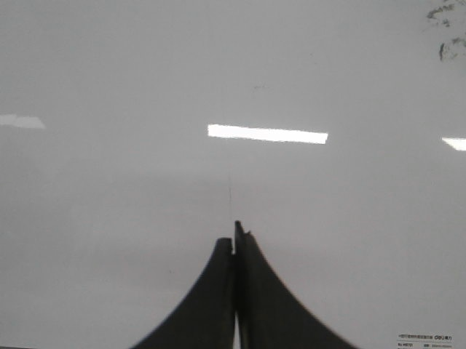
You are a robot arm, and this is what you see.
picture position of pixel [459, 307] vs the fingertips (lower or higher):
lower
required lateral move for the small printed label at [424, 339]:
right
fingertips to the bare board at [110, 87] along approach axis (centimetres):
22.1
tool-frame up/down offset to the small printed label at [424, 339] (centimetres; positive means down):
18.8
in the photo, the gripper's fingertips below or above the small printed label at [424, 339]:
above
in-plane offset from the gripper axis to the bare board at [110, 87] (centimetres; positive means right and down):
[-11.0, -2.5]
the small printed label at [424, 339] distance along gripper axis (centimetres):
15.2
